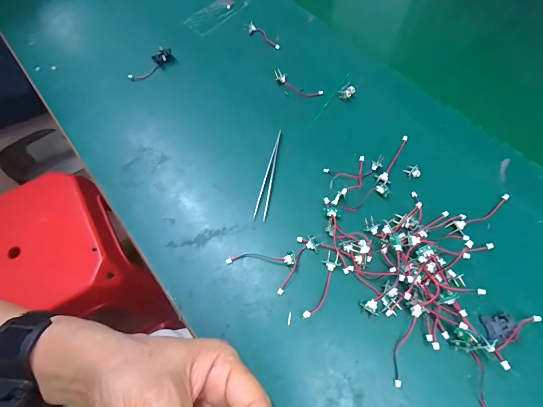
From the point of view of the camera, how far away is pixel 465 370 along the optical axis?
0.231 m

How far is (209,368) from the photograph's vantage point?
19.7 centimetres

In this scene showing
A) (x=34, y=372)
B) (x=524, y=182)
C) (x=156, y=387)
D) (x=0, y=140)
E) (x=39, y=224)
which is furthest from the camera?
(x=0, y=140)

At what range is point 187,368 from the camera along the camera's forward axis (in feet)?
0.639

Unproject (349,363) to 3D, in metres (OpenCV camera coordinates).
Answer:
(0.059, 0.122, 0.237)

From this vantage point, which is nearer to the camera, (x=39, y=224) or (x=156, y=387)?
(x=156, y=387)

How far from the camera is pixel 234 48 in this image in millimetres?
445

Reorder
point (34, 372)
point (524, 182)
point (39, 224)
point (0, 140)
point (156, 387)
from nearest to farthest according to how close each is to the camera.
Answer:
point (156, 387), point (34, 372), point (524, 182), point (39, 224), point (0, 140)

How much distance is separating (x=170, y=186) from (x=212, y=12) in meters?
0.293

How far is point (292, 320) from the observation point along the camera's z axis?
0.252 metres

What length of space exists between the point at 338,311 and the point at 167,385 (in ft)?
0.451

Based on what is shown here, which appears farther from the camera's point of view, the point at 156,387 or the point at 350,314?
the point at 350,314

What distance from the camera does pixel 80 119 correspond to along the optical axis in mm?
385

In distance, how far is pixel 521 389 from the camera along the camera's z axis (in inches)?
8.89

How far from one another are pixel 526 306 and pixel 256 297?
0.223 m

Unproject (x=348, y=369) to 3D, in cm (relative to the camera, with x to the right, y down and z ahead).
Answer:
(5.8, 12.6, 23.5)

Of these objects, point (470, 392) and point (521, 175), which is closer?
point (470, 392)

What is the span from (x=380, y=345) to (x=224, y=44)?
427 millimetres

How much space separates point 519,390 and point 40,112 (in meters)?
0.990

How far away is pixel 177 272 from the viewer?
0.912ft

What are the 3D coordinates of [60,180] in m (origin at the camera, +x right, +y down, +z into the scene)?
(-0.454, -0.050, 0.670)

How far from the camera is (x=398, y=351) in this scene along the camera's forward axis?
23.6 cm

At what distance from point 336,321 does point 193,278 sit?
12.7cm
